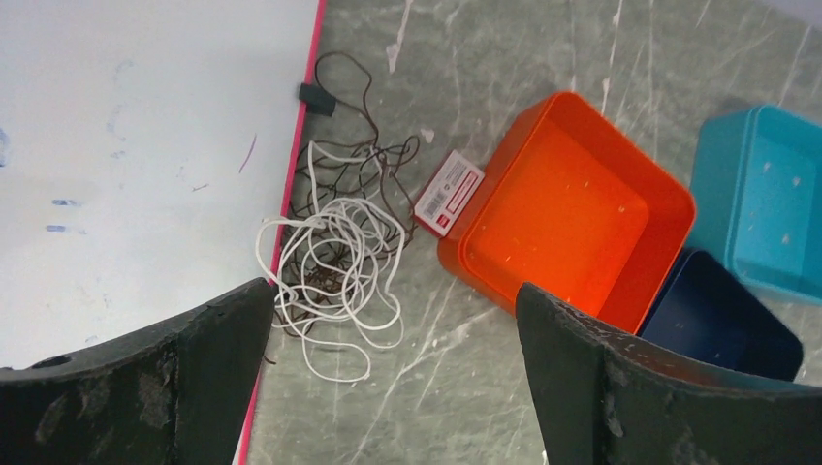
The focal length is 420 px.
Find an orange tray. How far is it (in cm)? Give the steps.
Position in the image: (575, 222)
Edge pixels: (486, 168), (664, 279)
Apparent span = √((664 − 486)² + (279 − 168)²) = 210 px
Physical span ≈ 19.3 cm
Distance from the camera = focal length × physical span / apparent span = 420 × 19.3 / 210 = 38.6 cm
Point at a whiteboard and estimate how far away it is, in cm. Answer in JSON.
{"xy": [149, 84], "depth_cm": 23.5}
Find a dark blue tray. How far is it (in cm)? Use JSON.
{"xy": [709, 322], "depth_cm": 46.2}
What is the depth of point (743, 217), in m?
0.478
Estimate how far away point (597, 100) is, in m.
0.433
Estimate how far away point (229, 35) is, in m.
0.267
